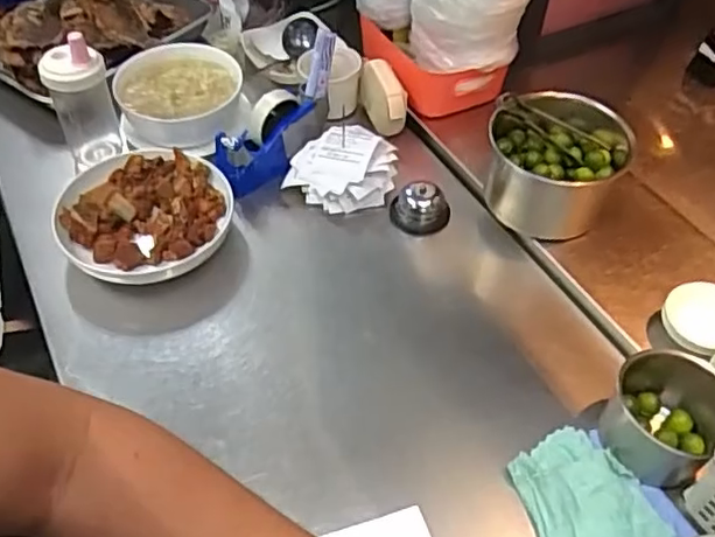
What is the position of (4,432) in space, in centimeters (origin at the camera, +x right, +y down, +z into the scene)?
(-19.3, 9.0, 37.5)

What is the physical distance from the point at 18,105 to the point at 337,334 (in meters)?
0.656

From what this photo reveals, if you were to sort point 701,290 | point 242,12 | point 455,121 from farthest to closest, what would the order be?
1. point 242,12
2. point 455,121
3. point 701,290

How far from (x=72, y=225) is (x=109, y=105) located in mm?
221

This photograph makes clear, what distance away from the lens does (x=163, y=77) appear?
1029mm

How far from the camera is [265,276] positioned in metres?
0.898

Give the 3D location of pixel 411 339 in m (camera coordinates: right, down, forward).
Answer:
(0.066, 0.088, 0.870)

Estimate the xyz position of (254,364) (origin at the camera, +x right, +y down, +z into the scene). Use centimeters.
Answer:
(-12.2, 11.4, 82.3)

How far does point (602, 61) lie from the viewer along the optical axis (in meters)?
1.211

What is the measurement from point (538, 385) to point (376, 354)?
0.199 metres

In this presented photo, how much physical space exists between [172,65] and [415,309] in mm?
527

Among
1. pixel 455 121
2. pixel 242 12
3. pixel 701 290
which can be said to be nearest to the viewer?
pixel 701 290

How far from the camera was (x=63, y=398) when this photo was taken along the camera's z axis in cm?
40.3

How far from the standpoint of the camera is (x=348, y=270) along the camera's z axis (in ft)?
2.959

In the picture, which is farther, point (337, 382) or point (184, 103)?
point (184, 103)

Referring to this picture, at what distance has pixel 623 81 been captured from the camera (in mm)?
1215

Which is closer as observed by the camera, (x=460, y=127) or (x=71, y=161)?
(x=71, y=161)

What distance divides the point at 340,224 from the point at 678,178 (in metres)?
0.503

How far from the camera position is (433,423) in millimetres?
786

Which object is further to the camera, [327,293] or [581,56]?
[581,56]

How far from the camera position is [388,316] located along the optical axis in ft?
2.883

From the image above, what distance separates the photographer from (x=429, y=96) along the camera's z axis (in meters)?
1.054

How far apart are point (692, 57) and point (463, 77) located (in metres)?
0.421
